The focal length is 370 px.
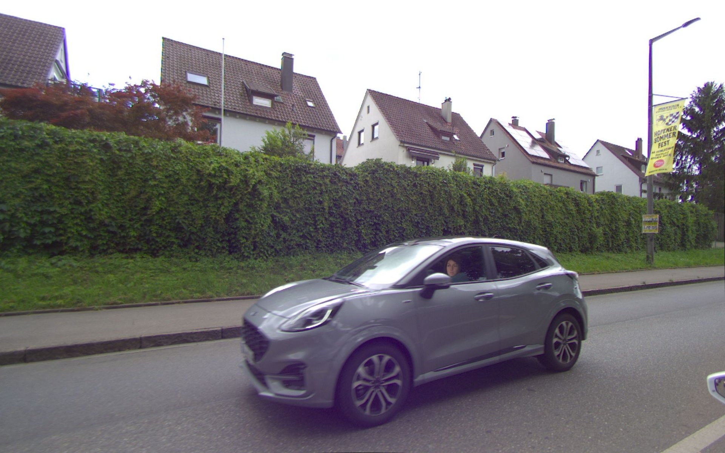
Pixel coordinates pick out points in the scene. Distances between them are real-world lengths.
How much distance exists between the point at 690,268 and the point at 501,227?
8879 millimetres

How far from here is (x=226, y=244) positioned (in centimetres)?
1015

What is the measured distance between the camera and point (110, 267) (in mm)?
8352

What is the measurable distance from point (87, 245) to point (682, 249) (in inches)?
1174

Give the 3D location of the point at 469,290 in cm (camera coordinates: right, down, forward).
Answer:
(109, 62, 387)

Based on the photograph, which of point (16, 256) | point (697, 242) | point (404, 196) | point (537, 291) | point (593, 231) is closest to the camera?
point (537, 291)

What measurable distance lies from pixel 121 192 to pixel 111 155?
875 mm

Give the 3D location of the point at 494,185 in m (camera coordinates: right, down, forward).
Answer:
(5.36, -1.76, 15.42)

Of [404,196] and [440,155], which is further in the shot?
[440,155]

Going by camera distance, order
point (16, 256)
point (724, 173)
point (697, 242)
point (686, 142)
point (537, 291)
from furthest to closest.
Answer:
point (686, 142)
point (724, 173)
point (697, 242)
point (16, 256)
point (537, 291)

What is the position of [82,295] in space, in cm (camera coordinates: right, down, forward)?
(-546, 122, 718)

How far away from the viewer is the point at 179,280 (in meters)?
8.31

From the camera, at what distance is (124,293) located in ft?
24.5

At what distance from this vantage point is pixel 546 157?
1428 inches

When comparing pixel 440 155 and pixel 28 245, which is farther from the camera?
pixel 440 155

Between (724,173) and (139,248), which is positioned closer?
(139,248)

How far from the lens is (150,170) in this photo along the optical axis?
30.7 ft

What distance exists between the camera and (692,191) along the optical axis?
33.3m

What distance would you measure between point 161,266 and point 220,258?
135cm

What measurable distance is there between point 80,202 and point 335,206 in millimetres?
6556

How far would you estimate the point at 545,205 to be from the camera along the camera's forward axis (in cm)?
1726

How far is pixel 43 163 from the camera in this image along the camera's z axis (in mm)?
8442

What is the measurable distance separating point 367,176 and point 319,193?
1.93m
